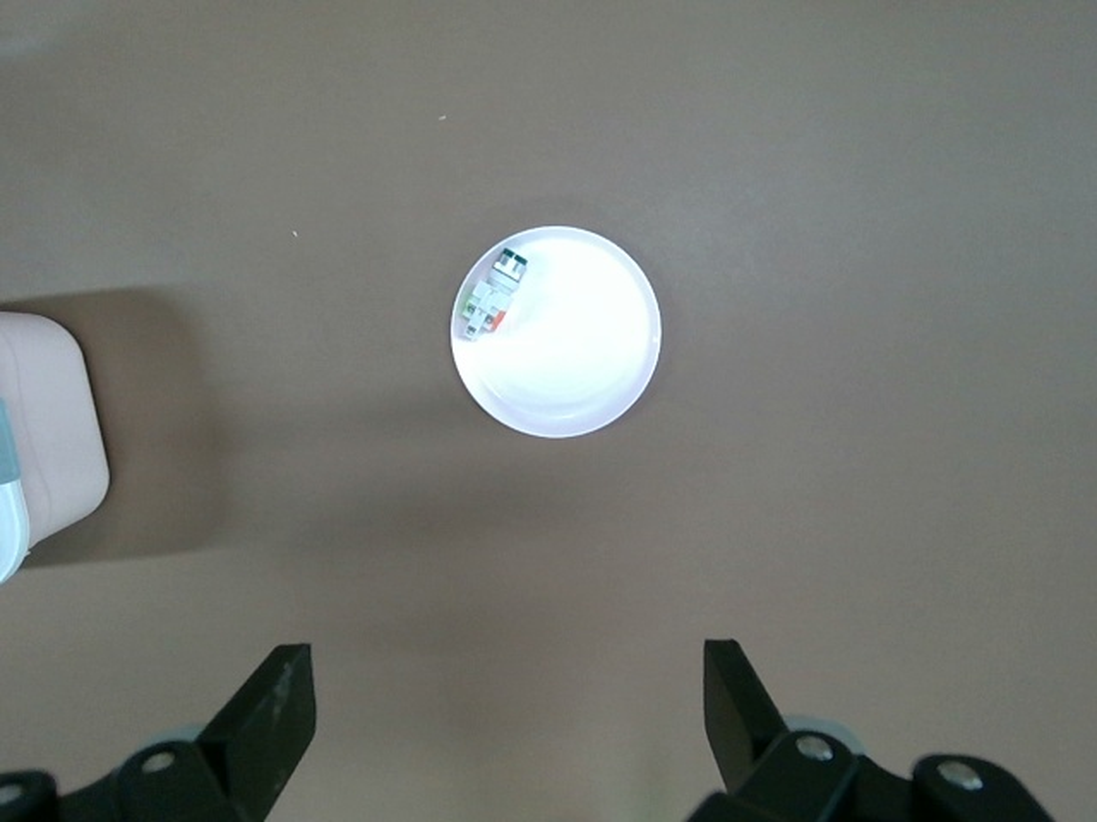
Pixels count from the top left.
<question>depth from camera for the pink plate at pixel (575,351)
Measure in millimeters. A rough figure will do.</question>
<answer>598 millimeters</answer>
<question>need width of the pink plate at pixel (575,351)
Measure in millimeters. A rough figure will do.</question>
<answer>185 millimeters</answer>
